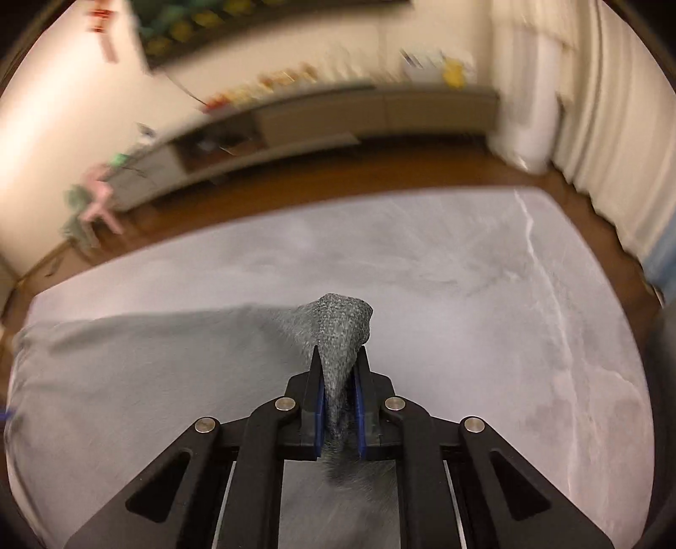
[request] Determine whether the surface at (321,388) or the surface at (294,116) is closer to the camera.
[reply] The surface at (321,388) is the nearer one.
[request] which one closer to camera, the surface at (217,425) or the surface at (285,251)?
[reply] It's the surface at (217,425).
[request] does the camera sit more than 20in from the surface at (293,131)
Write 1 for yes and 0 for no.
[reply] 1
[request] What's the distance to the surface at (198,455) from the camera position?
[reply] Around 2.0in.
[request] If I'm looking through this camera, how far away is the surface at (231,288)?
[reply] Looks like 9.1in.
